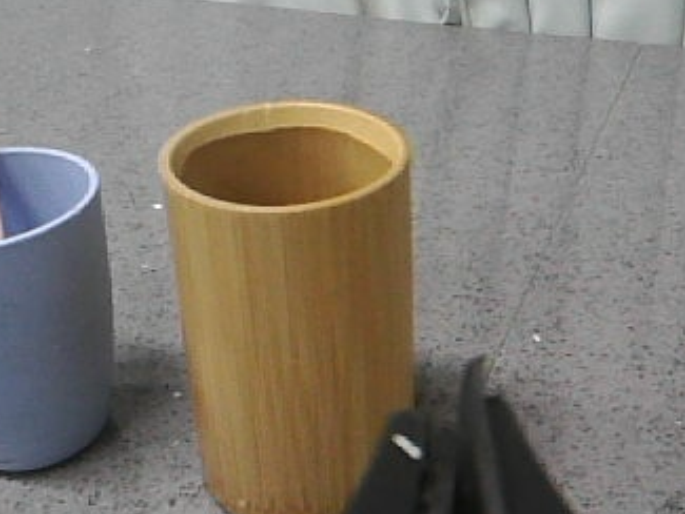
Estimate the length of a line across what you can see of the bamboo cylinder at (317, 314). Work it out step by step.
Real size: about 7.7 cm
Endpoints: (182, 316), (412, 313)
Size in pixels = sqrt((412 - 182)^2 + (316 - 313)^2) = 230 px
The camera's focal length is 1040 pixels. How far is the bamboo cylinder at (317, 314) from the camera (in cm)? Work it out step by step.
Depth = focal length * real size / size in pixels = 1040 * 7.7 / 230 = 34.8 cm
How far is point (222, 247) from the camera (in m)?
0.316
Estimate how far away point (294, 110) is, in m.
0.374
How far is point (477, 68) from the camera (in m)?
0.766
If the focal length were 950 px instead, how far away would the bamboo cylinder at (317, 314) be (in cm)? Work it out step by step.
Depth = focal length * real size / size in pixels = 950 * 7.7 / 230 = 31.8 cm
